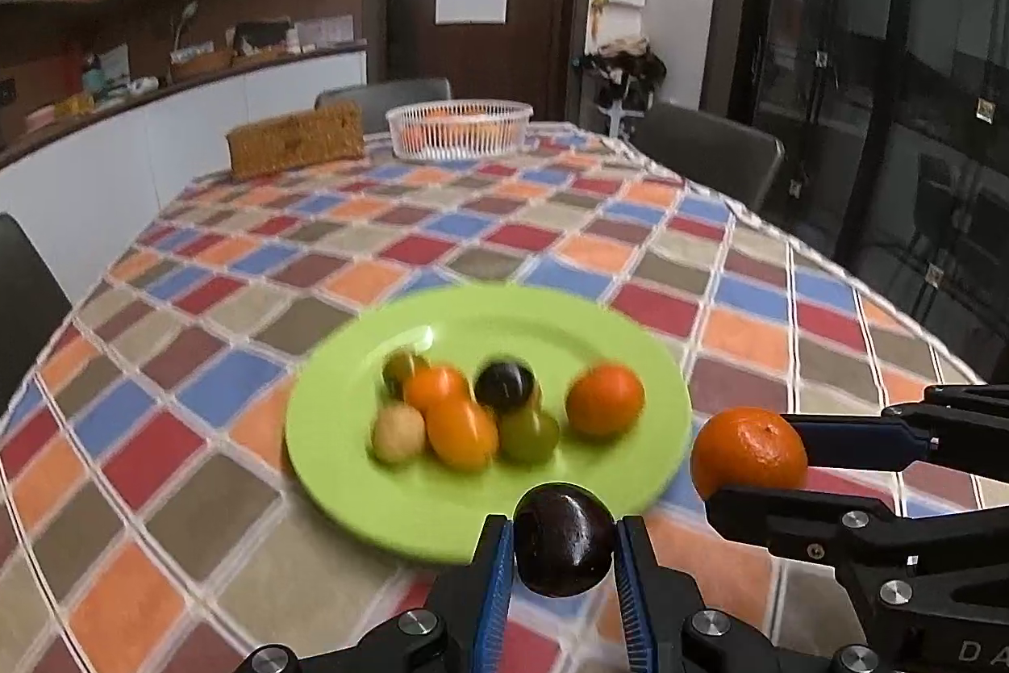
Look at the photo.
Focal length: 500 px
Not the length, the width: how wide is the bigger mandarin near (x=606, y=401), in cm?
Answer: 3.8 cm
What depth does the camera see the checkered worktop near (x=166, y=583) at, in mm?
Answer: 170 mm
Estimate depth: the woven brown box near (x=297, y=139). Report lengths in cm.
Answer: 69.0 cm
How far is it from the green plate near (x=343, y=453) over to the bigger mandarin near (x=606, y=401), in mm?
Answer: 132 mm
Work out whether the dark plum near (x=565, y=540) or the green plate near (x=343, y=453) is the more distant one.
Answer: the green plate
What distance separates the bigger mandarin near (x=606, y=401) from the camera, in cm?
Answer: 24.2 cm
